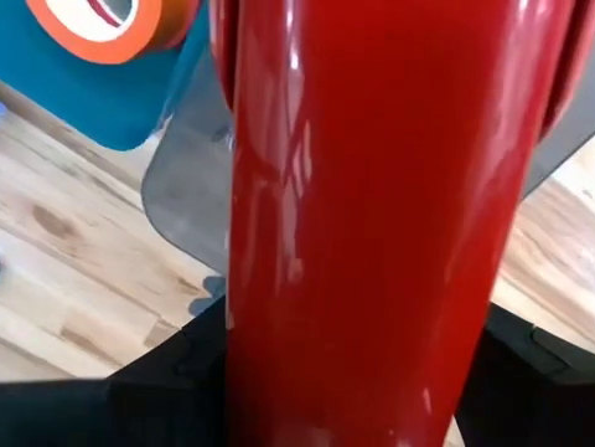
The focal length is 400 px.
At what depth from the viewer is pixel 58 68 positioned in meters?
0.194

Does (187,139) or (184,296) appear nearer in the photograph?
(187,139)

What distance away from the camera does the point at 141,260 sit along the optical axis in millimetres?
300

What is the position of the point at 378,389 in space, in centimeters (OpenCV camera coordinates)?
(1.2, 2.5, 5.9)

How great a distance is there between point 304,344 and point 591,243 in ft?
0.821

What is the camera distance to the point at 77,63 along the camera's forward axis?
0.201m

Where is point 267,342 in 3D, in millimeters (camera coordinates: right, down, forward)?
(-4, 18, 61)

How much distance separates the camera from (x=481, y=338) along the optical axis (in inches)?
2.83

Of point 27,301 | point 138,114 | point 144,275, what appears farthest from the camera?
point 27,301

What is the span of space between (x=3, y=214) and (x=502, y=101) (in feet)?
1.141

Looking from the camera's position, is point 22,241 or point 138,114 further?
point 22,241

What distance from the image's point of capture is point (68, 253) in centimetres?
30.8

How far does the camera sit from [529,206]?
0.750 ft

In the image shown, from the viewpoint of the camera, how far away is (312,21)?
48 mm

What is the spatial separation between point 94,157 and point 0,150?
67 mm

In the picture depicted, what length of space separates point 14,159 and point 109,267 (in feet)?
0.316

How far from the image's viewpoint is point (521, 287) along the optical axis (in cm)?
25.6

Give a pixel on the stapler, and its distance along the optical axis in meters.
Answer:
[379, 186], 0.052 meters
